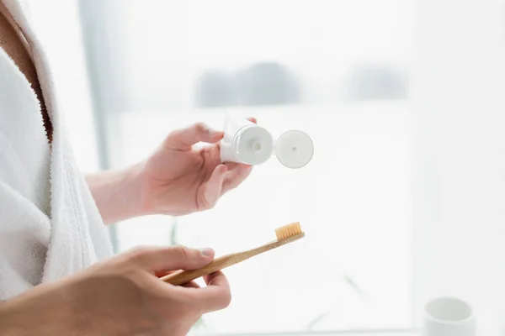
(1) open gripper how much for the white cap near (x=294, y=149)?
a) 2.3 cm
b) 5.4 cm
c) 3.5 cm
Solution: c)
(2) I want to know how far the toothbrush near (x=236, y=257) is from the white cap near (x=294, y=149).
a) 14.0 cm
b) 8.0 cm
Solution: a)
